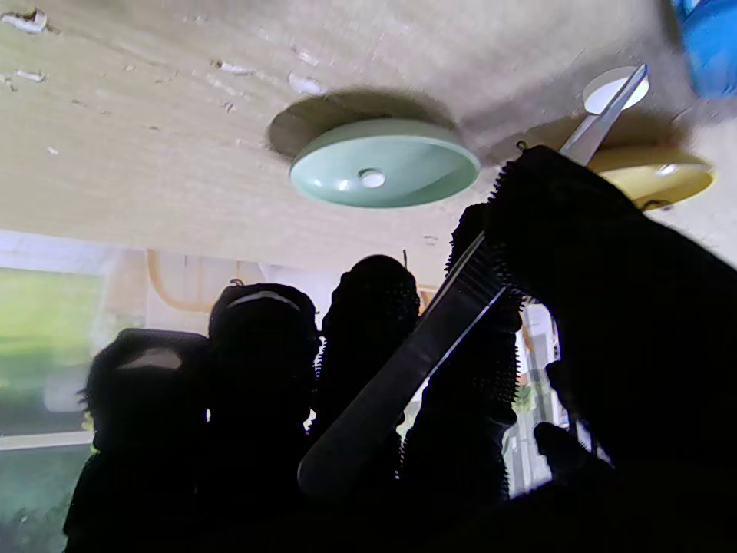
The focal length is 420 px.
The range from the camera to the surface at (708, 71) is 6 inches.
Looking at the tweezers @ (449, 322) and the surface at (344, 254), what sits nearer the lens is the tweezers @ (449, 322).
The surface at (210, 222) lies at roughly 15 inches from the camera.
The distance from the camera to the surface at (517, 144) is 9 inches.
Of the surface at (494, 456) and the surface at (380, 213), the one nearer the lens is the surface at (494, 456).
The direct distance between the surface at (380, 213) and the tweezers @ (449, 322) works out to 10 inches.
